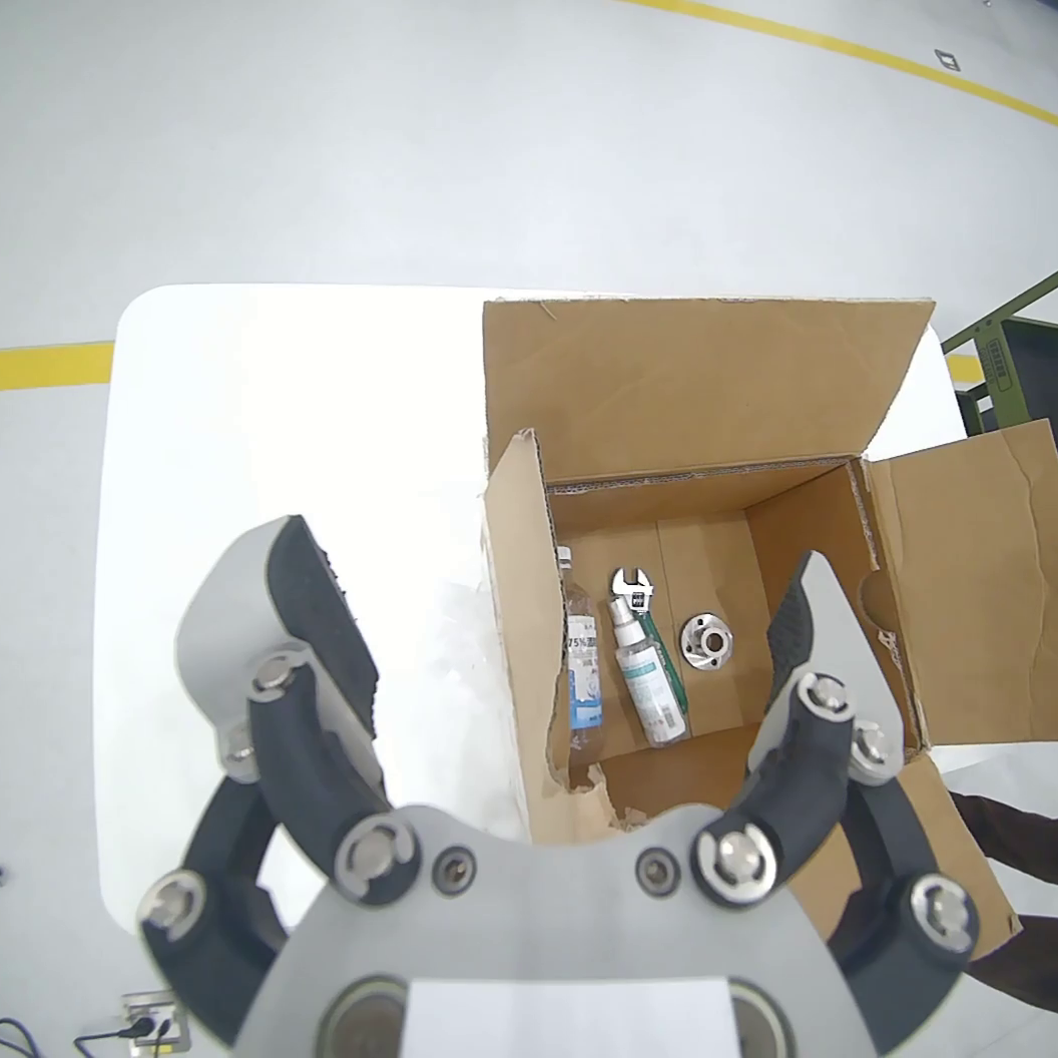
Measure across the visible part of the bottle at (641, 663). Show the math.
Physical size ≈ 14.2 cm
Edges: (615, 597), (672, 741)
Apparent size = √((672 − 615)² + (741 − 597)²) = 155 px
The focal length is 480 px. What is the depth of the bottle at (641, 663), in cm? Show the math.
Depth = focal length × physical size ÷ apparent size = 480 × 14.2 ÷ 155 = 44.0 cm
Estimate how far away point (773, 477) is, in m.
0.400
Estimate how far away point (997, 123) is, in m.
1.968
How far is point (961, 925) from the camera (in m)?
0.060
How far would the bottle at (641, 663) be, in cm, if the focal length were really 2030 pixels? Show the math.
Depth = focal length × physical size ÷ apparent size = 2030 × 14.2 ÷ 155 = 186.0 cm
